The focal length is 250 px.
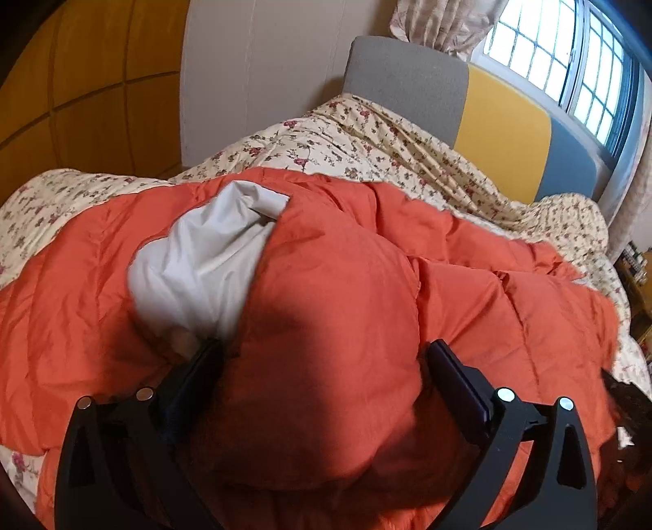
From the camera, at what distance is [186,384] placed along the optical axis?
0.07 meters

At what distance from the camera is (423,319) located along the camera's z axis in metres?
0.11

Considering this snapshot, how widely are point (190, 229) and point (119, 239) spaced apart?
0.07 metres

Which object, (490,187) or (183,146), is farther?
(183,146)

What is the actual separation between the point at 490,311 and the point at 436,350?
0.05 m

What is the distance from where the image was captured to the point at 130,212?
13.6cm

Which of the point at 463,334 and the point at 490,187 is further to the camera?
the point at 490,187

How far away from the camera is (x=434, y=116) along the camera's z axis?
0.61 m

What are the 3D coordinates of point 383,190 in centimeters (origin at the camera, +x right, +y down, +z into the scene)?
(4.2, -6.0, 17.5)

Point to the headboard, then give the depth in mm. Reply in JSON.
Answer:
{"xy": [407, 78], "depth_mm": 568}

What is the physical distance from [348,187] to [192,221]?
0.351ft

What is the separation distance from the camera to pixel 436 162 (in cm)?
64.0

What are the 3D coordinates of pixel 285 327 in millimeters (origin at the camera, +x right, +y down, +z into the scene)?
(-14, 19, 82)

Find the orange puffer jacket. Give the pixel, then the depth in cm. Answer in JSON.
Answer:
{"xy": [346, 285], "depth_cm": 9.2}

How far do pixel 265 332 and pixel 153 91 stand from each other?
141.5cm

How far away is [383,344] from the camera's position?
0.09 meters

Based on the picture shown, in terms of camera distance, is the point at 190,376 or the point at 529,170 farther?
the point at 529,170

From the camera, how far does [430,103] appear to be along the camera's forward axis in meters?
0.59

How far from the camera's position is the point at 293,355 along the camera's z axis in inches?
3.06
